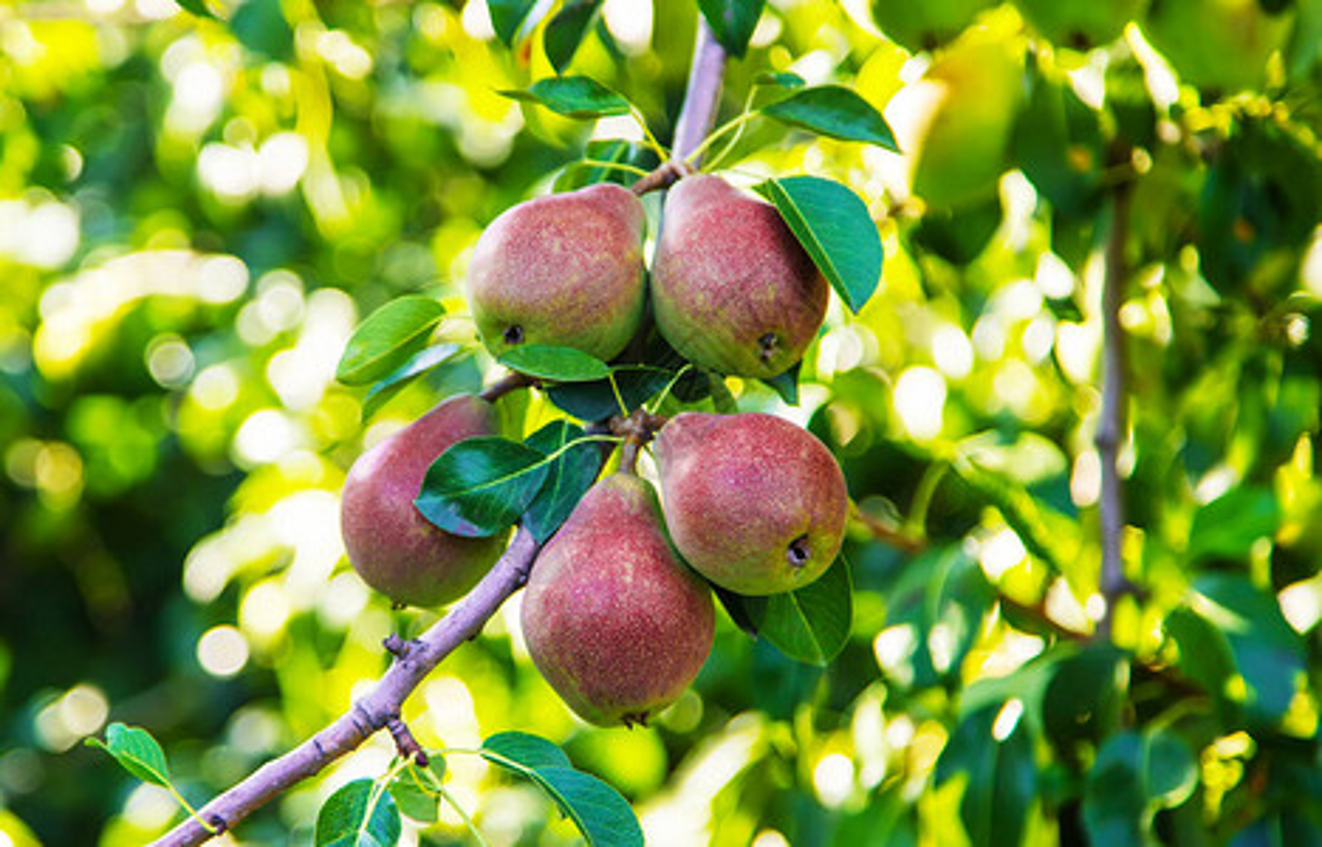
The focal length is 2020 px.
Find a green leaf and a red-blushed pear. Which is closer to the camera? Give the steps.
Green leaf: pixel (834, 117), depth: about 75.2 cm
Red-blushed pear: pixel (617, 608), depth: about 67.5 cm
Depths: 67.5 < 75.2
Answer: red-blushed pear
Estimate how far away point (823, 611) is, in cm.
73.8
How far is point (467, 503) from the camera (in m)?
0.705
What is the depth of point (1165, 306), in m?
1.029
